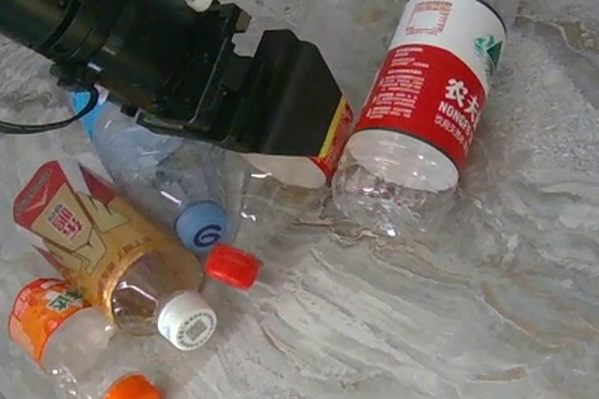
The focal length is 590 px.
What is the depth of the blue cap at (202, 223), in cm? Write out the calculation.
Real span ≈ 3.3 cm
Edge pixels: (183, 243), (220, 206)
Span in the image = √((220 - 183)² + (243 - 206)²) = 52 px
Depth = focal length · real span / span in the image = 590 · 3.3 / 52 = 37.4 cm
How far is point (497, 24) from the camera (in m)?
0.316
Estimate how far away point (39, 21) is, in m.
0.230
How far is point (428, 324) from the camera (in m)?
0.315
